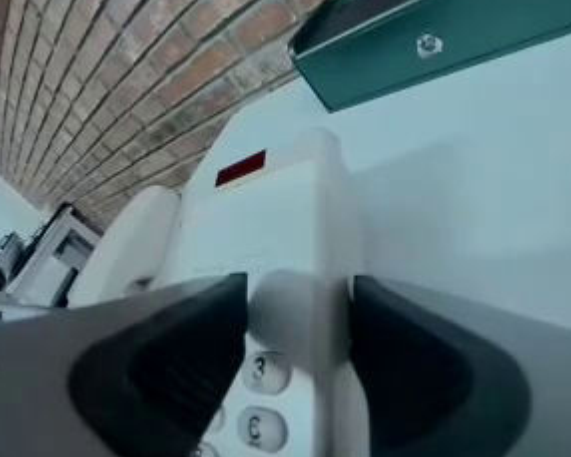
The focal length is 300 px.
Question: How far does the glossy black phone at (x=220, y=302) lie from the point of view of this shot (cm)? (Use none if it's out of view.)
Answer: none

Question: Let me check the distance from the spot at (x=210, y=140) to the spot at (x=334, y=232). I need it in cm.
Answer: roughly 57.2 centimeters

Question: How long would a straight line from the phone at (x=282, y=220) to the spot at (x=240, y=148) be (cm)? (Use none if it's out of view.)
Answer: My estimate is 29.9 centimeters.

